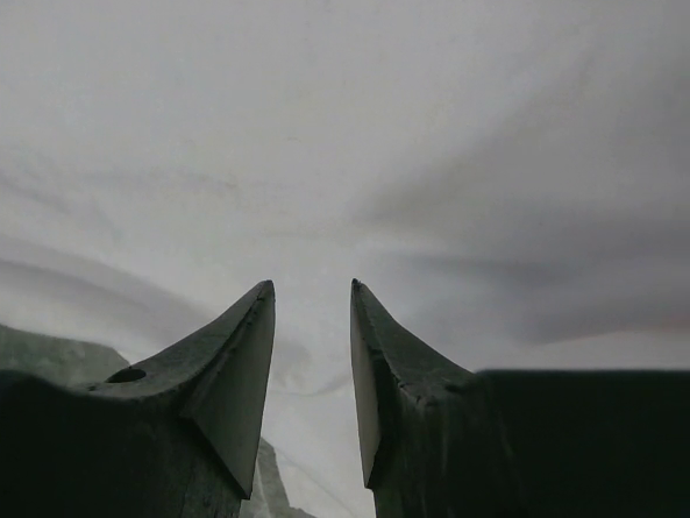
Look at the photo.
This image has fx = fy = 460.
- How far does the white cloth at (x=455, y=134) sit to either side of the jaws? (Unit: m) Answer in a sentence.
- Seen from the wrist camera, the white cloth at (x=455, y=134) is offset from the fingertips by 0.052m right.
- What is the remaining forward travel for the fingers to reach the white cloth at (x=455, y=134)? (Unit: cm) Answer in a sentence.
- For the fingertips to be even with the white cloth at (x=455, y=134), the arm must advance 5.4cm.
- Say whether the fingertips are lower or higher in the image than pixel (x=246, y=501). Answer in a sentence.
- In the image, the fingertips appear higher than pixel (x=246, y=501).
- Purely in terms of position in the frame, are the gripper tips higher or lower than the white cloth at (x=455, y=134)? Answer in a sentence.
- In the frame, the gripper tips appear lower than the white cloth at (x=455, y=134).
